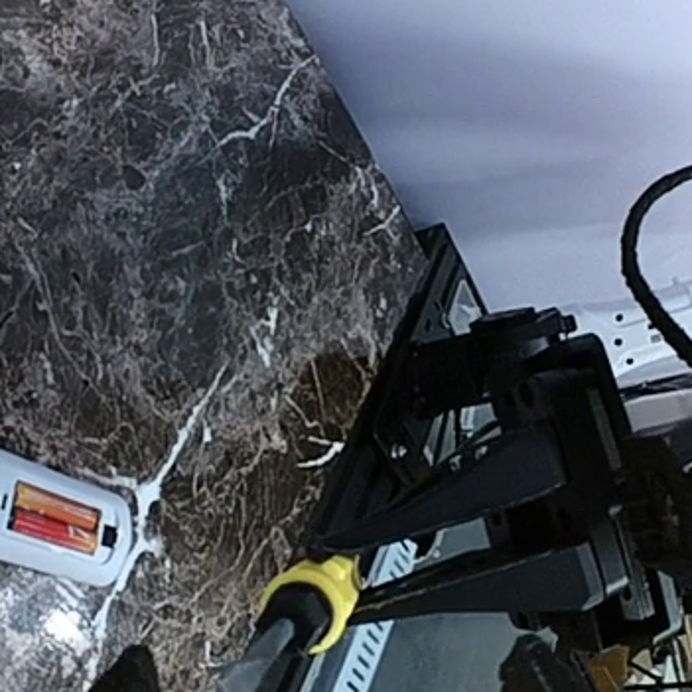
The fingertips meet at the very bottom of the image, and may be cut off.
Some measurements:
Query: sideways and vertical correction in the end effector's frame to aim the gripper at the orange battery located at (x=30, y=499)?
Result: Left 123 mm, then down 87 mm.
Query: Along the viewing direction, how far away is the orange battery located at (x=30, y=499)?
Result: 257 mm.
